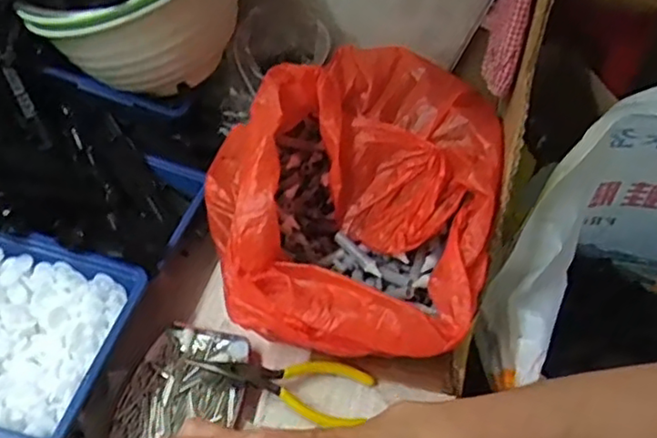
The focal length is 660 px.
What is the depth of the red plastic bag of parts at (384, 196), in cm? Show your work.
Opposite edges: (353, 46), (353, 358)
Real size parallel to the image plane ≈ 23.1 cm
Size in the image = 358 − 46 = 312 px
Distance from the camera = focal length × real size / size in the image = 660 × 23.1 / 312 = 48.9 cm
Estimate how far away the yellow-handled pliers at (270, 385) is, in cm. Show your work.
Opposite edges: (203, 371), (365, 372)
Real size parallel to the image plane ≈ 11.2 cm
Size in the image = √((365 − 203)² + (372 − 371)²) = 162 px
Distance from the camera = focal length × real size / size in the image = 660 × 11.2 / 162 = 45.6 cm
